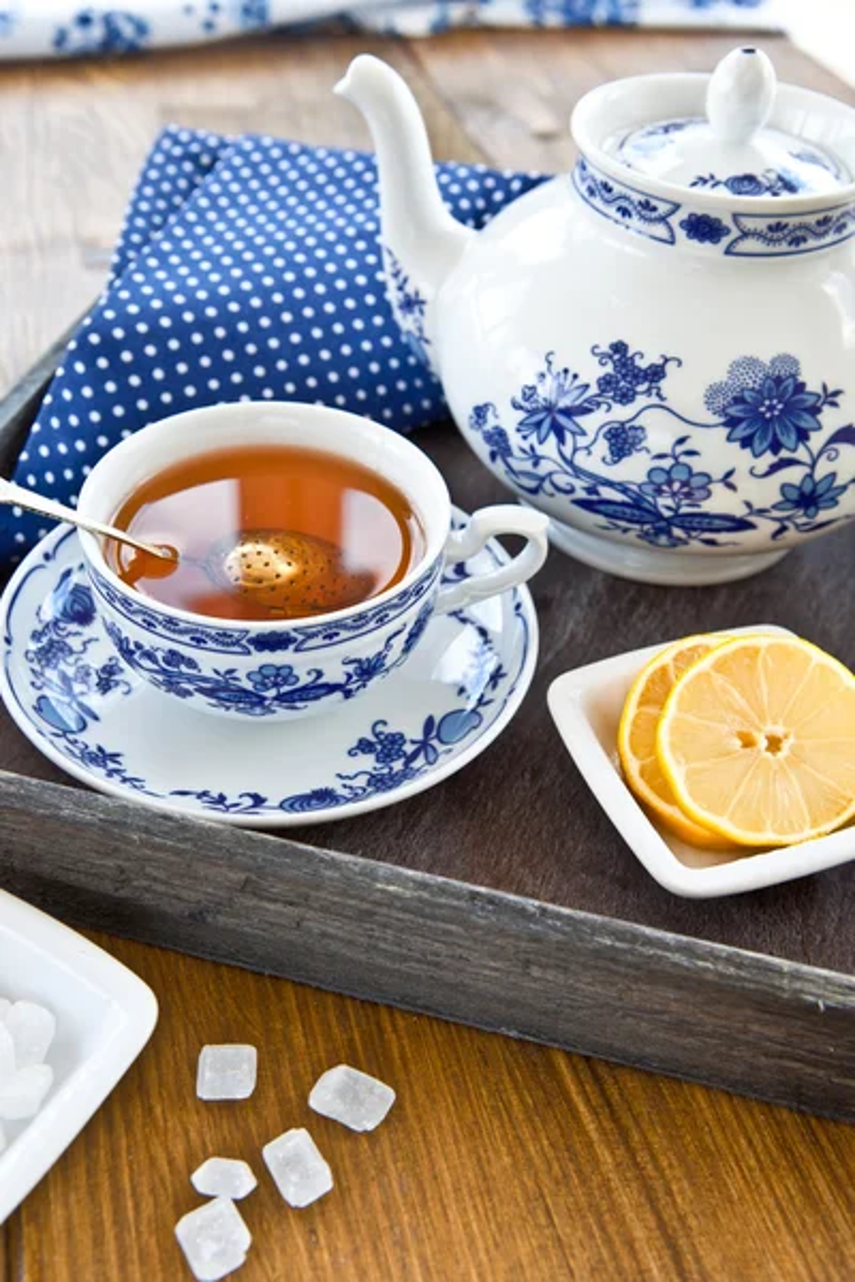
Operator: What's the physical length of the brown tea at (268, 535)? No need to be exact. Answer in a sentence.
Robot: Taking its longest dimension, the brown tea at (268, 535) measures about 9 cm.
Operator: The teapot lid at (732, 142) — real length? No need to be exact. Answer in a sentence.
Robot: End to end, the teapot lid at (732, 142) spans about 7 cm.
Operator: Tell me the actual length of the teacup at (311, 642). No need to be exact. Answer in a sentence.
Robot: The object referred to as the teacup at (311, 642) is roughly 12 cm long.
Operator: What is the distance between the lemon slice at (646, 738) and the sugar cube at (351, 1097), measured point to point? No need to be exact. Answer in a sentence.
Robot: The distance separating the lemon slice at (646, 738) and the sugar cube at (351, 1097) is roughly 13 cm.
